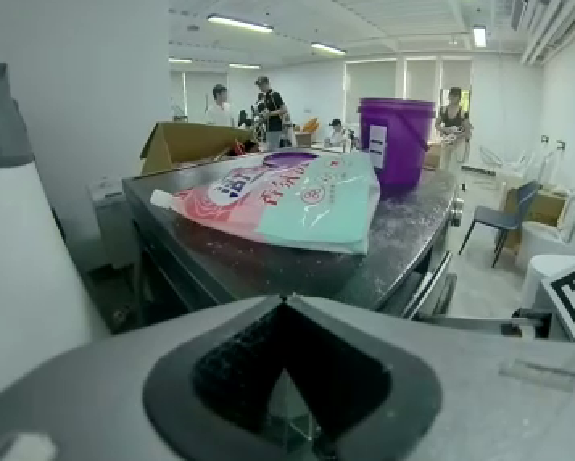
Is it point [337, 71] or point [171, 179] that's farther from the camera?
point [337, 71]

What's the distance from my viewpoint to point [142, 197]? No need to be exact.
365mm

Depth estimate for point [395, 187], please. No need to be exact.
440mm

